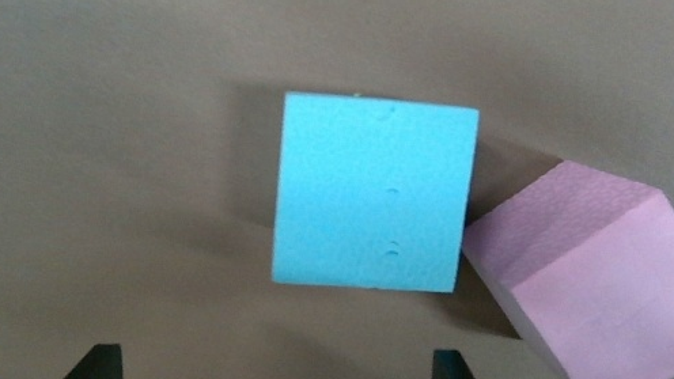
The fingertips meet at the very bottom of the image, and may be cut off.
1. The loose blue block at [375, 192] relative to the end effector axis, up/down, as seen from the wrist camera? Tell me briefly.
5.7cm up in the tool frame.
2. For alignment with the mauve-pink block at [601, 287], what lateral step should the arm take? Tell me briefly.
For the mauve-pink block at [601, 287]: 10.7cm to the right.
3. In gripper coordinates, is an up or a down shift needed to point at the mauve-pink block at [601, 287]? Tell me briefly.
Go up.
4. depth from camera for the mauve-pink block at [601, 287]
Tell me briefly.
Depth: 17.5cm.
